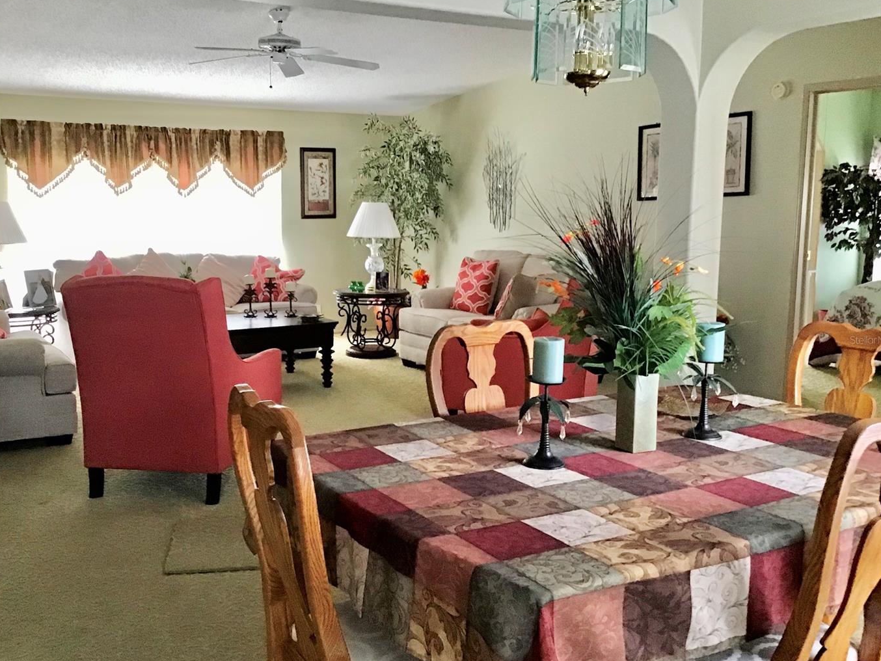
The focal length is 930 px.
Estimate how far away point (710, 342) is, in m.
2.549
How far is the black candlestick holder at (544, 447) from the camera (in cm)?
233.3
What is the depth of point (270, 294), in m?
7.364
